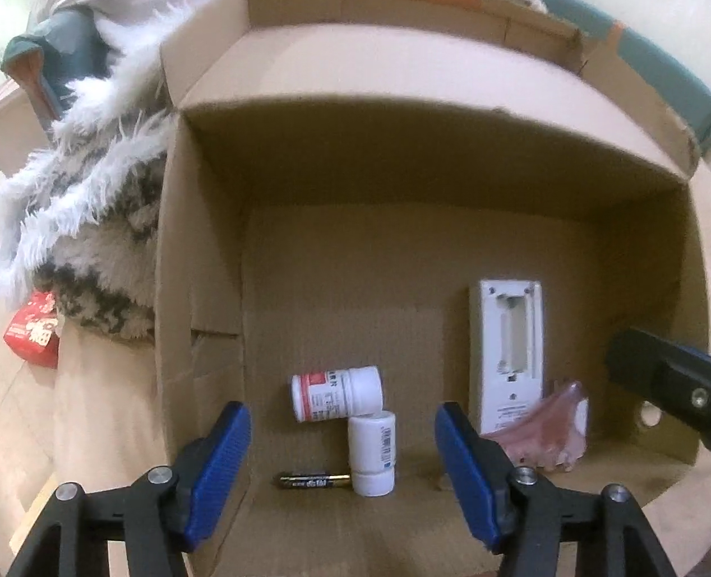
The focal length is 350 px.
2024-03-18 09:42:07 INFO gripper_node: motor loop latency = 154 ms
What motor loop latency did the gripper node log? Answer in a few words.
154 ms
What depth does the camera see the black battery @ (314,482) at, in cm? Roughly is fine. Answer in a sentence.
The black battery @ (314,482) appears at a camera distance of 18 centimetres.
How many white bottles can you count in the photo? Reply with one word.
Two
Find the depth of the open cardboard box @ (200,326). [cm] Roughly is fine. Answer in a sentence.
The image puts the open cardboard box @ (200,326) at a depth of 13 centimetres.
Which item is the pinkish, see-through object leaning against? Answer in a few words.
The white rectangular plastic device
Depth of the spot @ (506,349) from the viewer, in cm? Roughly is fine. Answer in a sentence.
Along the camera's viewing axis, the spot @ (506,349) is 19 centimetres out.
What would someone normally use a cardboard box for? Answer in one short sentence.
It is used for storing or shipping things.
